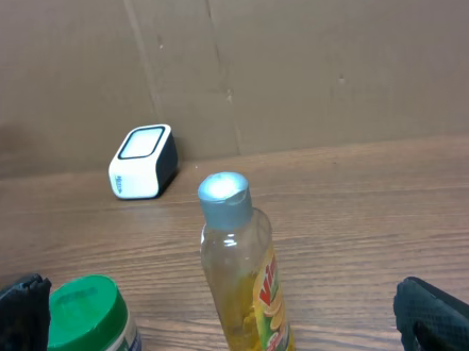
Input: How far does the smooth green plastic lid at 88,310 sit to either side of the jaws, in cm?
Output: Left: 10 centimetres.
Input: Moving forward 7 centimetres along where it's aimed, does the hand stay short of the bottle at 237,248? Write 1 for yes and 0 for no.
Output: 1
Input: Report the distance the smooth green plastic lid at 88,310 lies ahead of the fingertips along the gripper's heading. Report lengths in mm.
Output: 112 millimetres.
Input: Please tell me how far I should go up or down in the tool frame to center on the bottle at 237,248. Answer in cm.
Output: Down: 6 centimetres.
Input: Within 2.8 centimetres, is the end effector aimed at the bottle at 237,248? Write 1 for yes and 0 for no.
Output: 0
